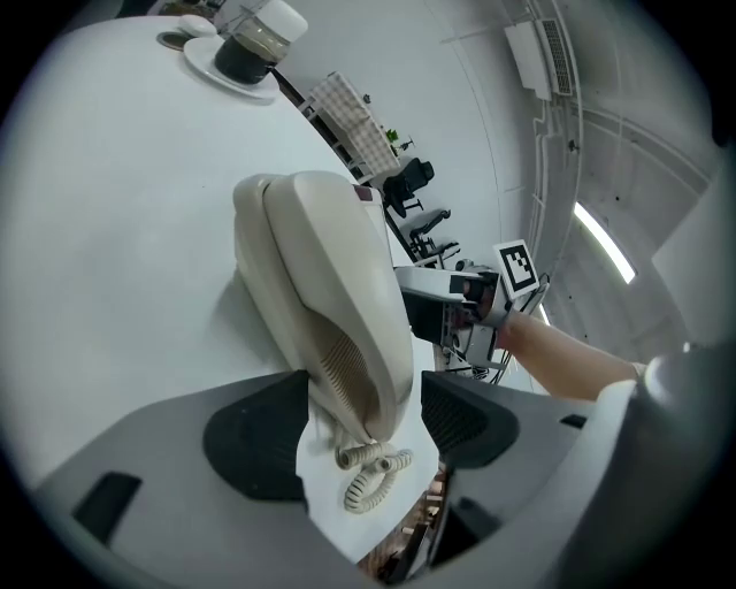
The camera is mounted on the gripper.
Prompt: Determine the distance from point <431, 253> to point <420, 246>.
(A) 0.92 meters (B) 0.19 meters (C) 0.09 meters (D) 0.42 meters
Response: D

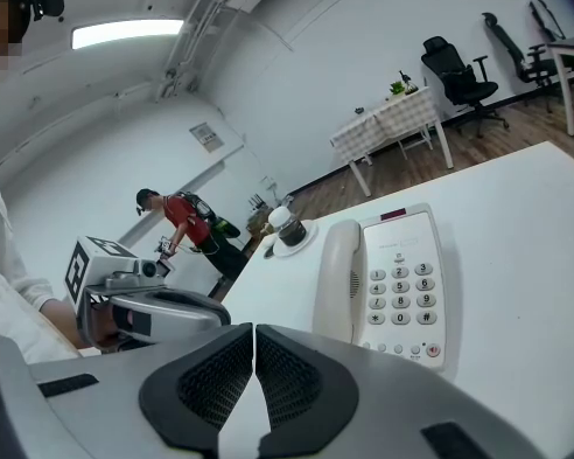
Prompt: Determine the distance from point <256, 150> to point <273, 94>.
(A) 0.36 meters (B) 1.09 meters (C) 0.21 meters (D) 0.63 meters
Response: B

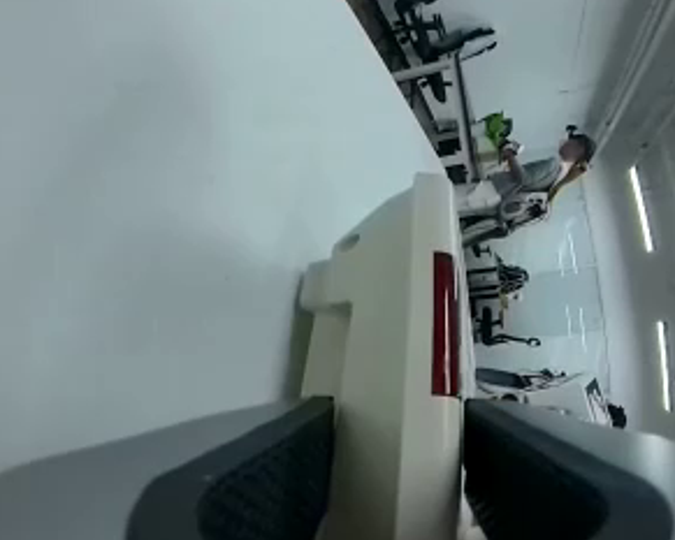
Prompt: Determine the distance from point <567, 351> to point <100, 369>.
(A) 5.69 meters (B) 9.81 meters (C) 3.30 meters (D) 1.91 meters
Response: A

